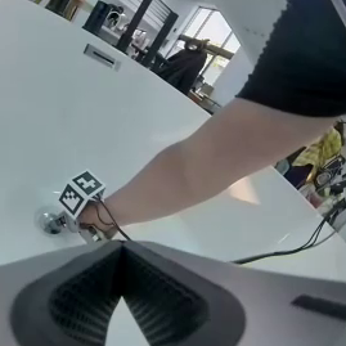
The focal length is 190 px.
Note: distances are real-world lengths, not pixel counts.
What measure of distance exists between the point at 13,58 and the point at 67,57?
0.417 ft

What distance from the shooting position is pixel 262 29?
11.750 ft

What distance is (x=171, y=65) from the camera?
1.49 metres

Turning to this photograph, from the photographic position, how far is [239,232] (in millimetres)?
837

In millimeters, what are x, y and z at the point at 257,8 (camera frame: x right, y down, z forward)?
(1836, -3033, 3013)

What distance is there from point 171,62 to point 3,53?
146.2 centimetres

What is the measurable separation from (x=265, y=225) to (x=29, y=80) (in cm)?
93.7

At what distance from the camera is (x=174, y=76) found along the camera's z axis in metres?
1.50

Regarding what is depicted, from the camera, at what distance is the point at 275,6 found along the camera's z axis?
2.67 m

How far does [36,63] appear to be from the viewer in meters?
0.32

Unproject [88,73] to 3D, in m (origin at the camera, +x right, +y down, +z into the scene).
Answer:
(-0.208, -0.256, 0.423)

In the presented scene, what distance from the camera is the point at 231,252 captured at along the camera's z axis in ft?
2.80

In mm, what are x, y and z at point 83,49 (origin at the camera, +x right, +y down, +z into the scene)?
(-204, -300, 375)

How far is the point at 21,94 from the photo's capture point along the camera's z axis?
33.5cm

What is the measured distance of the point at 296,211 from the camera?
0.75 m
